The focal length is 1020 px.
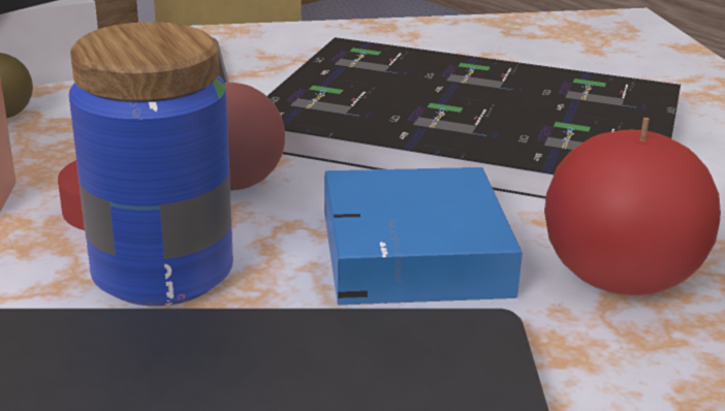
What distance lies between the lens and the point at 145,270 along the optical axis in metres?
0.431

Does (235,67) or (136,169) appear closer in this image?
(136,169)

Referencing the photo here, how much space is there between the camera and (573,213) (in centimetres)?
43.6

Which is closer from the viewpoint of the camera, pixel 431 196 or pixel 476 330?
pixel 476 330

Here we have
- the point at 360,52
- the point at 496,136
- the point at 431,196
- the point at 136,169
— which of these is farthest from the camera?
the point at 360,52

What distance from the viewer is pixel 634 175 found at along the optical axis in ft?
1.395

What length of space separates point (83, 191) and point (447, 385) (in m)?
0.173

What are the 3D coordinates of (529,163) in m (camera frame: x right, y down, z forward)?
(0.090, -0.023, 0.547)

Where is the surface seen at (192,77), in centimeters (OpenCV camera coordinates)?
(-6.7, -5.0, 40.4)

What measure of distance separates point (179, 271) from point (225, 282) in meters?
0.035

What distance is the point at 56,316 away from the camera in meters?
0.417

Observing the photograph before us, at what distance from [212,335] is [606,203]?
0.563 feet

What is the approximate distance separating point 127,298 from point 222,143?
7.9 centimetres

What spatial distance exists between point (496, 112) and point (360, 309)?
8.79 inches

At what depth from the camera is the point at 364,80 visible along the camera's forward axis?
25.64 inches

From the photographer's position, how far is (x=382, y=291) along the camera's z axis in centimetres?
44.9

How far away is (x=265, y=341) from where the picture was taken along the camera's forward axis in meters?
0.405

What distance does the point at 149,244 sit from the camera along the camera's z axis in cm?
42.5

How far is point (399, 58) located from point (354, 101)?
0.277ft

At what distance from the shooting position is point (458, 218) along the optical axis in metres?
0.471

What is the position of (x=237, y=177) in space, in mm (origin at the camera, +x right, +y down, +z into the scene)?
(-64, -15, 522)

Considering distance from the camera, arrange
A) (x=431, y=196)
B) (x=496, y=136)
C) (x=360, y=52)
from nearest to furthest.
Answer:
(x=431, y=196) < (x=496, y=136) < (x=360, y=52)
